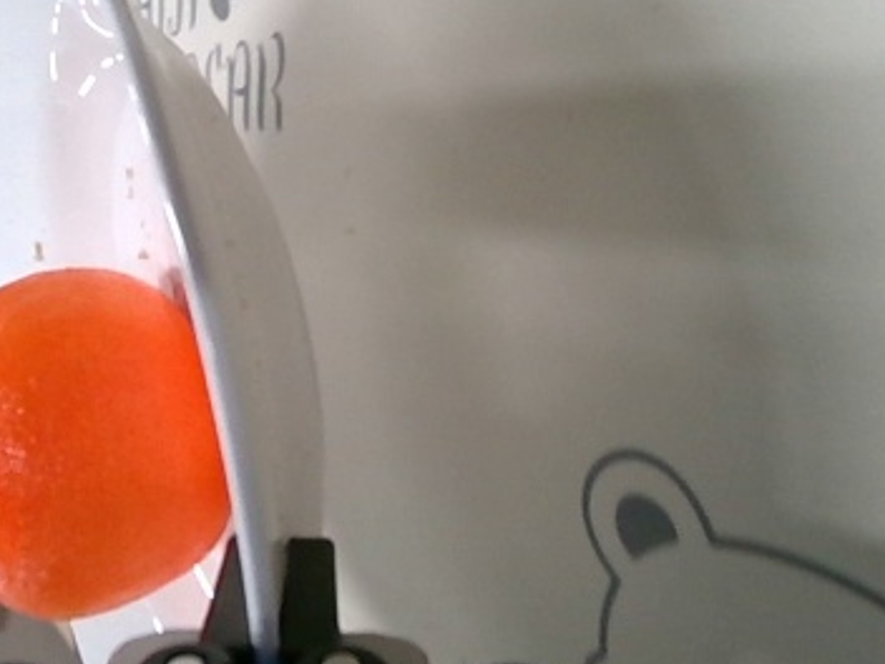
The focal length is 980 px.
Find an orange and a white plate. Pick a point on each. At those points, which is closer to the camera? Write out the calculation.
Orange: pixel (71, 413), depth ≈ 18.0 cm
White plate: pixel (104, 152), depth ≈ 24.2 cm
Depths: 18.0 < 24.2
Closer to the camera: orange
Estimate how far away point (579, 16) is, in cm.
18.4
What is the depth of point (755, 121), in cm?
15.6
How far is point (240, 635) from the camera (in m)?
0.128
